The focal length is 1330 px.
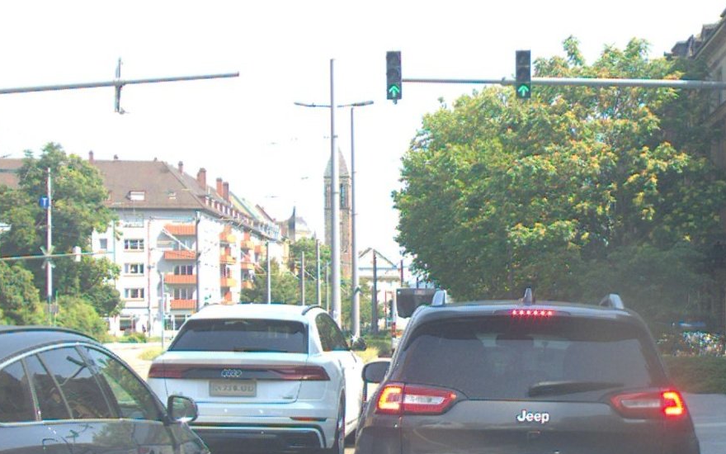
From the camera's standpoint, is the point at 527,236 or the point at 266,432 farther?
the point at 527,236

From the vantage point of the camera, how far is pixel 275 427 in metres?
12.9

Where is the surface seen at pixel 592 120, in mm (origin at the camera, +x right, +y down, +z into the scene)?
(11143, -4913, 64468)

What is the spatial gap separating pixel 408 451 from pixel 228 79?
17.8 m

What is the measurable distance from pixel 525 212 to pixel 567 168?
167 inches

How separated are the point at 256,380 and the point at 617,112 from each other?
5799 cm

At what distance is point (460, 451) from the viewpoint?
246 inches

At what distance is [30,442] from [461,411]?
84.5 inches

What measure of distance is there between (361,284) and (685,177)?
20.9m

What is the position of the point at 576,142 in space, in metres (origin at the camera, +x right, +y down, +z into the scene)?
(10.04, -3.82, 62.38)

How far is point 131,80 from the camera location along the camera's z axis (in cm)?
2412

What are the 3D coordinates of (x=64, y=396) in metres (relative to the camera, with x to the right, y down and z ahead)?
(-1.29, 0.70, 5.90)

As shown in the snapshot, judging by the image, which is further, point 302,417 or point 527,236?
point 527,236

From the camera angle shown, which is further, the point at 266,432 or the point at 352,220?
the point at 352,220

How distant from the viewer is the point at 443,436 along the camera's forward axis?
20.6 feet

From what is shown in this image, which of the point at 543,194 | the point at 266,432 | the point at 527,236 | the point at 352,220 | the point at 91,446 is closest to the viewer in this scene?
the point at 91,446

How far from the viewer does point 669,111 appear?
67567mm

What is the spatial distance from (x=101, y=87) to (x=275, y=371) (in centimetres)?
1201

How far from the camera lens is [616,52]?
6858cm

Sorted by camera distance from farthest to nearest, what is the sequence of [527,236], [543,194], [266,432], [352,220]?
[543,194], [527,236], [352,220], [266,432]

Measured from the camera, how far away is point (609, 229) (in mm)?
66551

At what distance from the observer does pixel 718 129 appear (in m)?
67.8

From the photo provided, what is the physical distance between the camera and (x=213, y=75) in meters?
23.6
